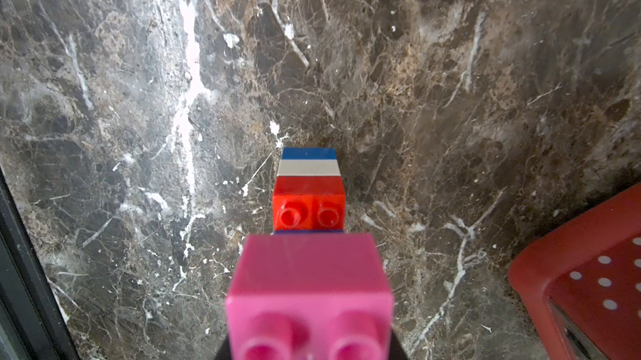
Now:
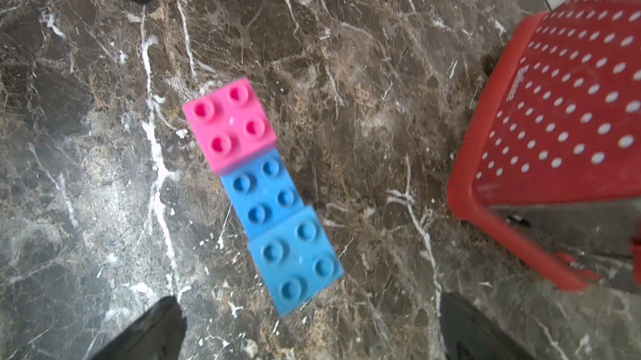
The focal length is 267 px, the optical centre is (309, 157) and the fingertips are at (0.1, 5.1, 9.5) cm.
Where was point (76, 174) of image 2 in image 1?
[90, 43]
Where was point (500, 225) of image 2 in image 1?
[549, 318]
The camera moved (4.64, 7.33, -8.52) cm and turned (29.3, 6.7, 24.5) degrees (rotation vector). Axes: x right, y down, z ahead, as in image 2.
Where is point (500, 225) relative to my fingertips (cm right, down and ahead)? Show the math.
Same point in image 1: (549, 318)
Lens distortion: small
Corrected for the turn = (549, 318) rotated by (-29.3, -6.7, -24.5) degrees = (670, 374)
Parallax in x = 670 − 500 = 170 px
Pixels from centre = 670 − 309 = 361 px
Depth = (focal length × move right − pixels from centre × move ahead) / parallax = (267 × 4.64 − 361 × (-8.52)) / 170 = (1238.88 − (-3075.72)) / 170 = 4314.6 / 170 = 25.4 cm
Right of the camera ≈ 18.2 cm
Down from the camera ≈ 6.0 cm
Offset = (right, down, depth) − fingertips = (18.2, 6.0, 25.4) − (0.1, 5.1, 9.5) = (18.1, 0.9, 15.9) cm
Would the fingertips close on that exact spot? no
